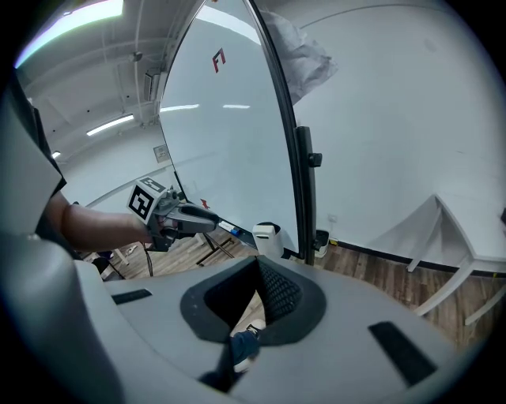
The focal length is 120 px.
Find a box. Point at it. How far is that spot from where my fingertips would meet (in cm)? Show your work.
Where the fingertips would meet: at (248, 255), depth ≈ 10.7 cm
Box: at (268, 237), depth ≈ 28.6 cm
Ahead = object depth - fingertip depth = 28.6 - 10.7 = 17.9 cm
Right of the fingertips ≈ 3.8 cm
Down from the fingertips ≈ 4.3 cm
Total distance = √(ahead² + right² + down²) = √(17.9² + 3.8² + 4.3²) = 18.8 cm
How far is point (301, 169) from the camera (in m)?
0.19
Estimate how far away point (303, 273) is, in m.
0.07
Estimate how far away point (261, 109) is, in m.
0.20
